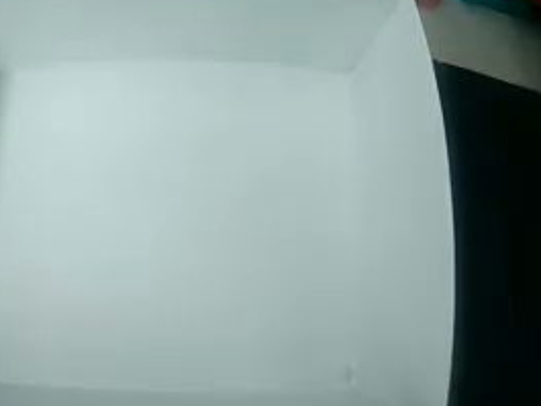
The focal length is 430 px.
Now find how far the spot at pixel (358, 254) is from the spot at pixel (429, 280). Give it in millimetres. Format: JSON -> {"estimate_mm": 121}
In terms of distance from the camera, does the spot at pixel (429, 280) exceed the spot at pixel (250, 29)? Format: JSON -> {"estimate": false}
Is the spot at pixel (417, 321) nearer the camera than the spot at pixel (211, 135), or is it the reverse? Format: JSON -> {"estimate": "spot at pixel (417, 321)"}
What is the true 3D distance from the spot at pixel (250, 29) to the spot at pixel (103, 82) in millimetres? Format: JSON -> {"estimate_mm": 138}
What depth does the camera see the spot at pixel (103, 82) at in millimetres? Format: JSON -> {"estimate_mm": 361}
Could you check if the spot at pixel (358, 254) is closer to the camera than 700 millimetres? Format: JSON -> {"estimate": true}
